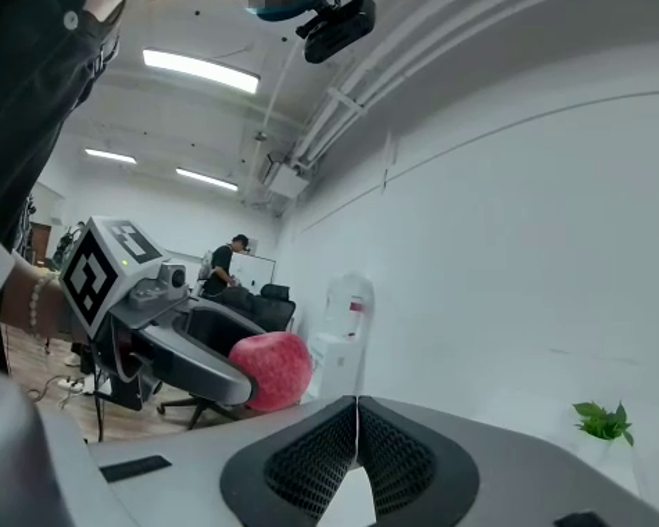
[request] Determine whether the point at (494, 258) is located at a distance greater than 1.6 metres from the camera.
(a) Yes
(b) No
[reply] (b) No
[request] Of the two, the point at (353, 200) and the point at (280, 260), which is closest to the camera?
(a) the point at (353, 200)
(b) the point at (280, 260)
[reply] (a) the point at (353, 200)
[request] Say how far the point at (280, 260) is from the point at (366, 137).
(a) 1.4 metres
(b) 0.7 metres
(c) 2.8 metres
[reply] (c) 2.8 metres
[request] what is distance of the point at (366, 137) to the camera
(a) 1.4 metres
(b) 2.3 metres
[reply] (b) 2.3 metres
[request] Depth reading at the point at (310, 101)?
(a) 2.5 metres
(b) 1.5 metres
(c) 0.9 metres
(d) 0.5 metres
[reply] (a) 2.5 metres
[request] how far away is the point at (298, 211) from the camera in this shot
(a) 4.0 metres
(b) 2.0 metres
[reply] (a) 4.0 metres
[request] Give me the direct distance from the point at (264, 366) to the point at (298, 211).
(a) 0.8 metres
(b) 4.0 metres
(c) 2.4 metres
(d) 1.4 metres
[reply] (b) 4.0 metres
